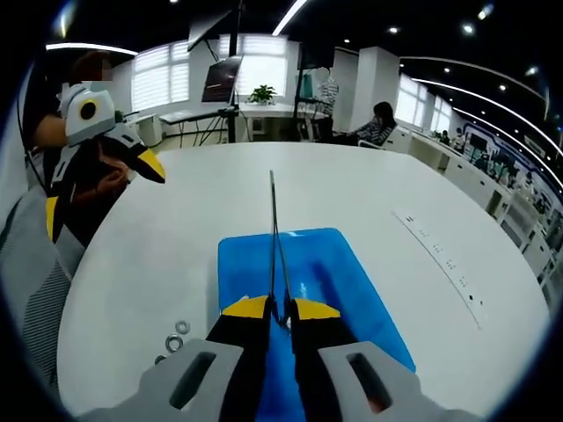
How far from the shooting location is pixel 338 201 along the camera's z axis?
1.093 ft

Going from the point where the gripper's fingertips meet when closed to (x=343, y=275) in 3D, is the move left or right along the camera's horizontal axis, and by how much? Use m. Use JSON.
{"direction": "right", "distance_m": 0.055}

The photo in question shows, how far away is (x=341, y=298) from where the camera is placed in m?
0.166

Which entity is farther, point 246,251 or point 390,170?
point 390,170

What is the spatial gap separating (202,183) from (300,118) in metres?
1.892

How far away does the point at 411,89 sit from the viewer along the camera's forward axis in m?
3.297

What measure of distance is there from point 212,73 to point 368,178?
86.5 centimetres

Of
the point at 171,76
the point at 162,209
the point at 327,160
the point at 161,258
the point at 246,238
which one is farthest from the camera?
the point at 171,76

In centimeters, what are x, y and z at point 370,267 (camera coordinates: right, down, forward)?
(11.2, 6.8, 21.1)

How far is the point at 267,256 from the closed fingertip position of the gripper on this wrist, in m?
0.063

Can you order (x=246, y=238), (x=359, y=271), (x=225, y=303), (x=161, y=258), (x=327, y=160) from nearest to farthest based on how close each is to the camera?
(x=225, y=303) → (x=359, y=271) → (x=246, y=238) → (x=161, y=258) → (x=327, y=160)

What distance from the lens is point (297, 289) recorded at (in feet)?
0.596

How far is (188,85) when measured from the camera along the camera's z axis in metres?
3.035

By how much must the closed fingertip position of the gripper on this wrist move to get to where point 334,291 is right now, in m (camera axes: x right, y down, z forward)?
(0.050, 0.018, 0.051)

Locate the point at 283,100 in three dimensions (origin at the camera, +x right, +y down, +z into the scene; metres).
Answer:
(0.024, -2.594, 3.676)

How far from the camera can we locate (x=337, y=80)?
341.4cm

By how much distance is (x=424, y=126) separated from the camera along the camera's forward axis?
393.4 cm

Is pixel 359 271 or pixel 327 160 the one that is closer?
pixel 359 271

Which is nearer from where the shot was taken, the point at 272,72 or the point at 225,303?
the point at 225,303

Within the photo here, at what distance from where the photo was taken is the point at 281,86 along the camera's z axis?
3467mm

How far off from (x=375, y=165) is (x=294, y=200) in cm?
38.1

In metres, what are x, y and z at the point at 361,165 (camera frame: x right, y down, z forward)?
(0.239, -0.149, 0.519)

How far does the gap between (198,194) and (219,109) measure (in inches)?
17.69

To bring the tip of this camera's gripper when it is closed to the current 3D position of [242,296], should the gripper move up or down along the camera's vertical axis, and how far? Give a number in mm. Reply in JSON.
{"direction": "down", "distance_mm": 20}

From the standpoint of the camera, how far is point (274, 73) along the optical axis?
326.4 cm

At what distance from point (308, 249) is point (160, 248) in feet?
0.630

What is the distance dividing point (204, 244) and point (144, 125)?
4167mm
